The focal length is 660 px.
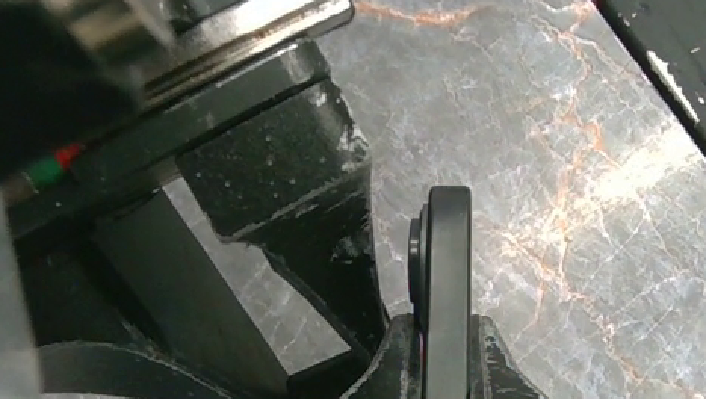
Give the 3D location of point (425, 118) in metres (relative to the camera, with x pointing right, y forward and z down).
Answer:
(0.040, 0.356, -0.043)

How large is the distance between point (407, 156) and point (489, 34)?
0.268 feet

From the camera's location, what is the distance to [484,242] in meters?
0.330

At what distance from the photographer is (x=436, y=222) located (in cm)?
10.7

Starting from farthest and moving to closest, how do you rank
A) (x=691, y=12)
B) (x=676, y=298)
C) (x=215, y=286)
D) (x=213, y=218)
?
(x=691, y=12) → (x=676, y=298) → (x=215, y=286) → (x=213, y=218)

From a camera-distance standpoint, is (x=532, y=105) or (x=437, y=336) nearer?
(x=437, y=336)

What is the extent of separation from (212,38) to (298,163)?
1.8 centimetres

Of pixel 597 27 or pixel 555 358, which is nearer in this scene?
pixel 555 358

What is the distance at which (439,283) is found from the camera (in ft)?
0.338

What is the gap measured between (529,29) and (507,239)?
0.118 metres

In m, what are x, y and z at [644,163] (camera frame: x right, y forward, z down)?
(0.149, 0.318, -0.019)

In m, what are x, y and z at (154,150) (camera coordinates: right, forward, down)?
(-0.023, 0.082, -0.006)

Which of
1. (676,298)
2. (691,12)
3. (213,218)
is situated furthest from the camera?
(691,12)

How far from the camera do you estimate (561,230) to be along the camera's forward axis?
12.63 inches

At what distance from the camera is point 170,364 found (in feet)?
0.409

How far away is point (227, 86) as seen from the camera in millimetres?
80

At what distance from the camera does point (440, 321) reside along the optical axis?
10.1 centimetres

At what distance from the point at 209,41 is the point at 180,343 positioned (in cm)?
6.6

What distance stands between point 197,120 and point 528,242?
0.876ft

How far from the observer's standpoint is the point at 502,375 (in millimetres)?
101

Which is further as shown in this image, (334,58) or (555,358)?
(334,58)

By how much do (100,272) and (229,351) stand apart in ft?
0.146

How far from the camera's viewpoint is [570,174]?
0.327m
